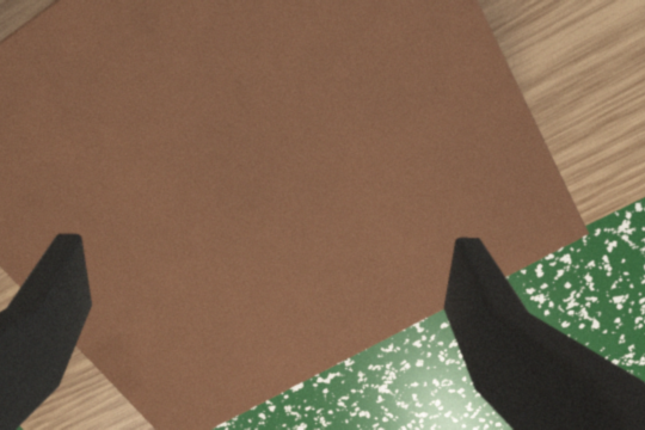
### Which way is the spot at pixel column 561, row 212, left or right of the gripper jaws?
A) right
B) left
A

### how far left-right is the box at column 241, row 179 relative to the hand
8 millimeters left

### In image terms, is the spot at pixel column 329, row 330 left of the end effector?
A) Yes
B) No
B

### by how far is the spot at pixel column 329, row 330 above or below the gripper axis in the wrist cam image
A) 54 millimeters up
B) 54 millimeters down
B

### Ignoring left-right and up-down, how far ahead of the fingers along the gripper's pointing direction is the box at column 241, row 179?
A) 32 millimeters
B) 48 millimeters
B

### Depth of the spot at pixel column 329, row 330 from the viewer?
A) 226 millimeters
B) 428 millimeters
A

